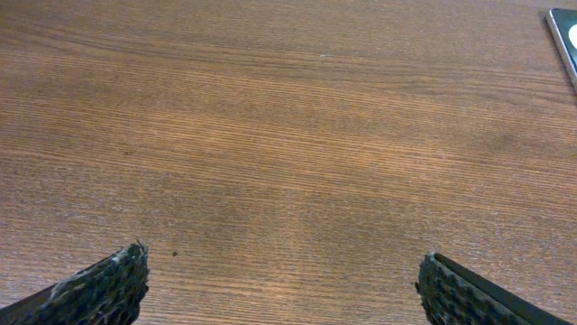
The photo places the point at (480,77) at a depth of 26 centimetres.
The point at (68,167) is at a depth of 21 centimetres.
The distance from the camera to the point at (474,114) is 24 centimetres.
Depth comparison of the point at (518,13) and the point at (352,189): the farther is the point at (518,13).
The photo places the point at (104,200) at a depth of 20 centimetres.
